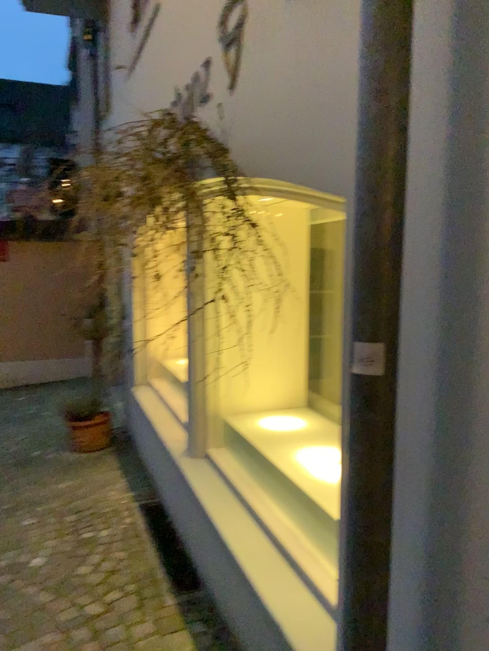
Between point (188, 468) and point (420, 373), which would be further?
point (188, 468)

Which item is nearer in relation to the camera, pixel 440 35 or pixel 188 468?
pixel 440 35

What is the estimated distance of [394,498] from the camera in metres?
0.95

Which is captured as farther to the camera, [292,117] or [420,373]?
[292,117]

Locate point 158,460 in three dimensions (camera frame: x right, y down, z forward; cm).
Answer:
(-51, 85, 321)

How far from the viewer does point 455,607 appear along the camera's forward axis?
88cm

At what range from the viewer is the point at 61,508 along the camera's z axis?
338 centimetres

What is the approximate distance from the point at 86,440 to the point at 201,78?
316cm

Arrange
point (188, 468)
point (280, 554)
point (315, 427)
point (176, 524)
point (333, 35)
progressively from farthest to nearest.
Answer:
point (176, 524)
point (188, 468)
point (315, 427)
point (280, 554)
point (333, 35)

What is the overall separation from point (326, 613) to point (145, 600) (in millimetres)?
1165

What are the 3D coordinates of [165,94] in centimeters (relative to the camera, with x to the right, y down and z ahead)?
(-40, -115, 276)

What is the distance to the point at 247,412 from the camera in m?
2.81

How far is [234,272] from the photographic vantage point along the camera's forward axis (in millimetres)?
2045

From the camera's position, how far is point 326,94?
48.2 inches

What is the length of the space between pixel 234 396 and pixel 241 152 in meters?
1.34

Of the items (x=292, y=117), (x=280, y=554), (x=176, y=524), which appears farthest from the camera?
(x=176, y=524)

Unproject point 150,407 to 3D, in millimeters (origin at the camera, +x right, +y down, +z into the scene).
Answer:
(-623, 593, 3609)

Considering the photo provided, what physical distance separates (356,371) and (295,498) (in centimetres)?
124

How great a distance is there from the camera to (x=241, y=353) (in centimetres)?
271

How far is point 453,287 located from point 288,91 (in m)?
0.86

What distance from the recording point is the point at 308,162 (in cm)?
130

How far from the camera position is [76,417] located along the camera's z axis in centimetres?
461

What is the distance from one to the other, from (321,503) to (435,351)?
1.09 m
